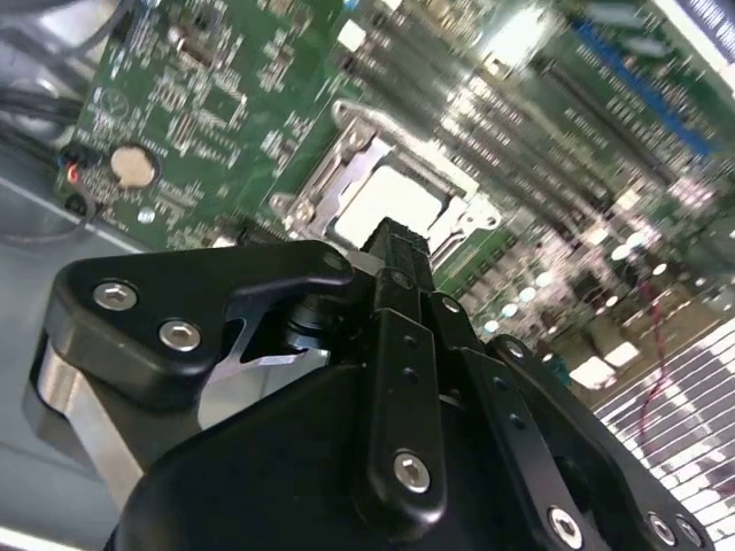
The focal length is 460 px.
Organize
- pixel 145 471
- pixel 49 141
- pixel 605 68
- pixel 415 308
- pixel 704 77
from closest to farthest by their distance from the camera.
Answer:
pixel 145 471, pixel 415 308, pixel 704 77, pixel 605 68, pixel 49 141

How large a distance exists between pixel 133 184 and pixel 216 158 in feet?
0.14

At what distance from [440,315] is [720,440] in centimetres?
29.3

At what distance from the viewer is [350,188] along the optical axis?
0.737ft

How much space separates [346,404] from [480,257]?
0.622ft

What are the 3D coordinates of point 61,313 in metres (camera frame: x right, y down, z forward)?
(-0.046, 0.006, 0.068)

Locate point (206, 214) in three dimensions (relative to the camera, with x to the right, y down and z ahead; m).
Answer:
(-0.084, -0.031, 0.239)

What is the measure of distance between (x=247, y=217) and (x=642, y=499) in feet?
0.68

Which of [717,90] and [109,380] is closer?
[109,380]

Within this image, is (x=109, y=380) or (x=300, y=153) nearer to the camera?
(x=109, y=380)

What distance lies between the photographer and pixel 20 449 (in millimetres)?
142

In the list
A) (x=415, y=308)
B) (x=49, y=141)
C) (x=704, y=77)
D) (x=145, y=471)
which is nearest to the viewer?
(x=145, y=471)

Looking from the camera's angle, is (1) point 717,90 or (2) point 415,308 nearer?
(2) point 415,308

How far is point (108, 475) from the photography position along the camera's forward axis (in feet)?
0.22

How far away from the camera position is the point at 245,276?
0.306 feet

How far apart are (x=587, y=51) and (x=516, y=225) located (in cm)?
8.7

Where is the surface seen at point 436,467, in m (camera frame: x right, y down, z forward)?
(0.010, 0.029, 0.067)

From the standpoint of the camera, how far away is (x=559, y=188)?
231mm

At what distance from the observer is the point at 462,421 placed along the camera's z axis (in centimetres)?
8.8

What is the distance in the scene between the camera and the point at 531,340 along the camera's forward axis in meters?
0.29

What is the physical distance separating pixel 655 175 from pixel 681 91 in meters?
0.07

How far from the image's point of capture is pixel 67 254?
214 millimetres

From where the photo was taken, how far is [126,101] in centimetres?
20.8
